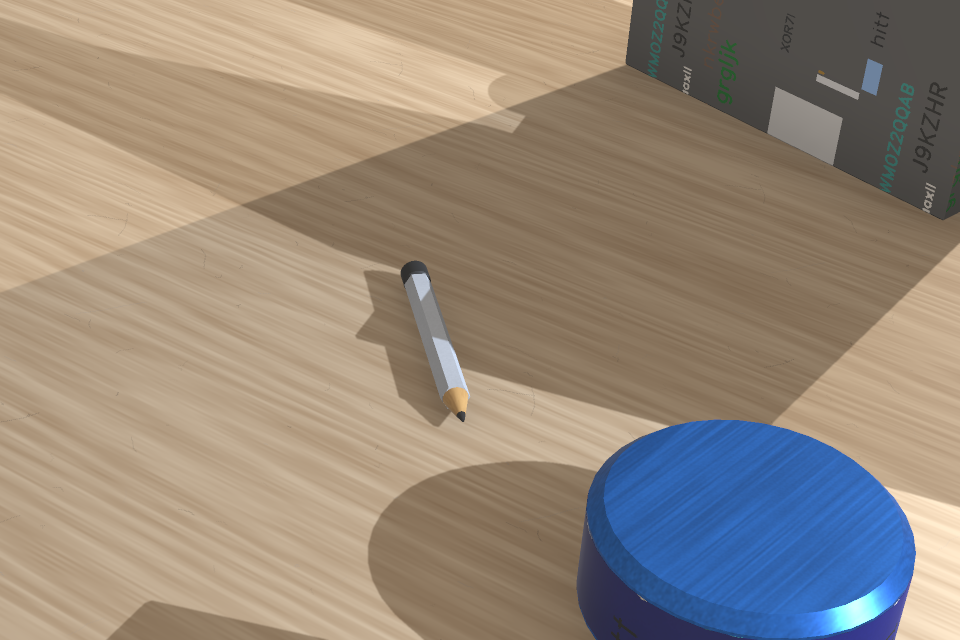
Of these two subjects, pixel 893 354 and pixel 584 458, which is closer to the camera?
pixel 584 458

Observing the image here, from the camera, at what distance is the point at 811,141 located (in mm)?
673

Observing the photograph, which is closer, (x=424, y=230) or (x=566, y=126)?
(x=424, y=230)

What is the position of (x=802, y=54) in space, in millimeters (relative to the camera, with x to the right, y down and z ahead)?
(127, -105, 661)

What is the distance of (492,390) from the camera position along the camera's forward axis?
0.527m

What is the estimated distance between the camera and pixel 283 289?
56.8cm

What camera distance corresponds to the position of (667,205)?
0.634 meters

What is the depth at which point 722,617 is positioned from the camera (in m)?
0.400

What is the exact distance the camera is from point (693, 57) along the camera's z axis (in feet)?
2.314

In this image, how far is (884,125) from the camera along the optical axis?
0.643 meters

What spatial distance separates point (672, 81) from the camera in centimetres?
71.9

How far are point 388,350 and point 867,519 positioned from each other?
0.575 ft

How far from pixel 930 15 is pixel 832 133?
0.069m

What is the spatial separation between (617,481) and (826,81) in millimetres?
277

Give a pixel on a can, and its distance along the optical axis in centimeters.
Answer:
(741,540), 42.1 centimeters

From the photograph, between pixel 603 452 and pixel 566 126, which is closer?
pixel 603 452

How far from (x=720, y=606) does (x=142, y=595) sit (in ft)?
0.498

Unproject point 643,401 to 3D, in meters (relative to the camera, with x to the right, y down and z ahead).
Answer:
(0.052, 0.026, 0.528)
